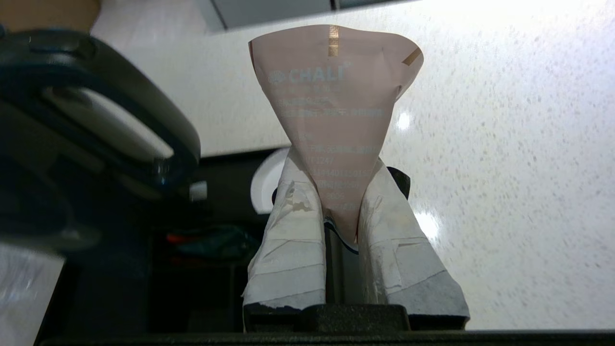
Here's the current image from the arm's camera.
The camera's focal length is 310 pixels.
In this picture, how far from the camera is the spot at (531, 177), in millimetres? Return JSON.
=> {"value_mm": 299}
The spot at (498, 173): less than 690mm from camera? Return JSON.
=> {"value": true}
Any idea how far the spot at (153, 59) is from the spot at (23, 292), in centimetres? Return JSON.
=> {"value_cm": 36.4}
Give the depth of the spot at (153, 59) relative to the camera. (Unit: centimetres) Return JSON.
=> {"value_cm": 50.1}
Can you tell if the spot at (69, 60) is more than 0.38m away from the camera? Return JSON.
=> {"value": false}
